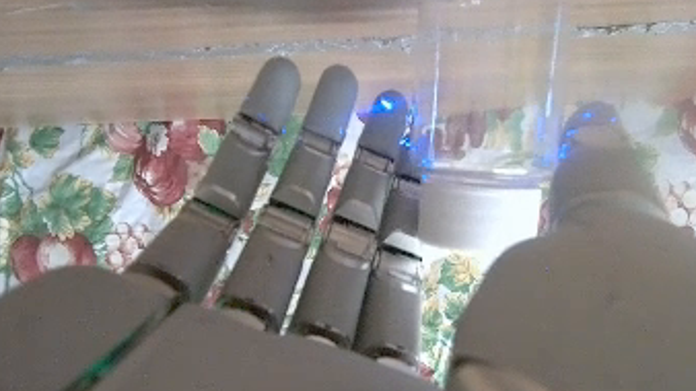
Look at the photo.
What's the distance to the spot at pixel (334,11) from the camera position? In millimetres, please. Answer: approx. 183mm
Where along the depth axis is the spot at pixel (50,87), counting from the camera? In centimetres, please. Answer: approx. 31.3cm
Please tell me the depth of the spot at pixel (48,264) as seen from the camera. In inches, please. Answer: approx. 21.0in
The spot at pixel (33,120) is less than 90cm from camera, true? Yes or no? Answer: yes
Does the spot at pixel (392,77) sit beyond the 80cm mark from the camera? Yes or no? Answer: no
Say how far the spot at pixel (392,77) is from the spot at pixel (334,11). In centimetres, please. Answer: approx. 12.8cm
